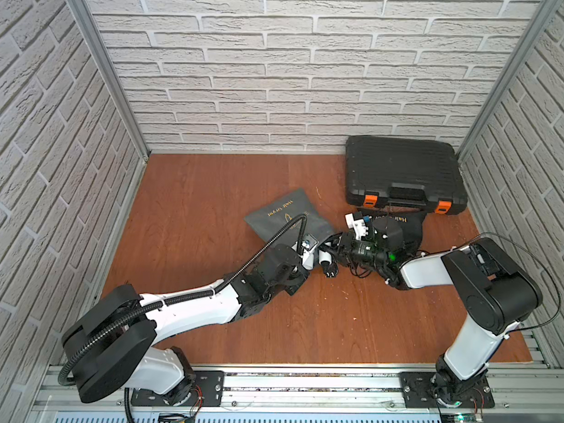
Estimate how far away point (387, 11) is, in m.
0.874
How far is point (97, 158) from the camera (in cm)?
96.4
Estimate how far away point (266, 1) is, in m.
0.858
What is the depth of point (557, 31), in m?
0.837
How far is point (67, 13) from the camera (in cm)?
83.3
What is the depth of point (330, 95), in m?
1.085
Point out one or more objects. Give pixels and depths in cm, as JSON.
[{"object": "black plastic tool case", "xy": [432, 176], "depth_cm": 106.9}, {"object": "aluminium base rail", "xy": [294, 403], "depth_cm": 74.8}]
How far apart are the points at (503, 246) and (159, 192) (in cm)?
111.7
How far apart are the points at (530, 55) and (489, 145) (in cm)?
29.2
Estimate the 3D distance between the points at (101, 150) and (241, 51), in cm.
50.7
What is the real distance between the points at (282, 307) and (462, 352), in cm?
42.5
